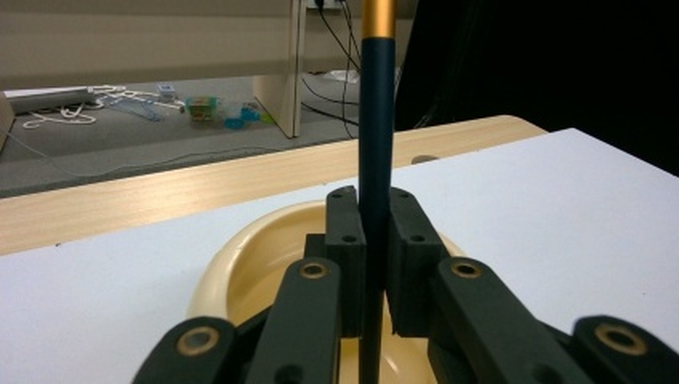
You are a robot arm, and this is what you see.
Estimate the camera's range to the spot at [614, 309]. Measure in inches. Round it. Around 9 inches.
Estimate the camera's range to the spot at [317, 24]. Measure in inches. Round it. Around 55 inches.
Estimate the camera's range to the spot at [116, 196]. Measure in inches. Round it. Around 12 inches.
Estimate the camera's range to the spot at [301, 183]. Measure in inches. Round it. Around 14 inches.
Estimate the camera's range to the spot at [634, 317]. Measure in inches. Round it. Around 9 inches.
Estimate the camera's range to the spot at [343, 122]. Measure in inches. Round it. Around 74 inches.
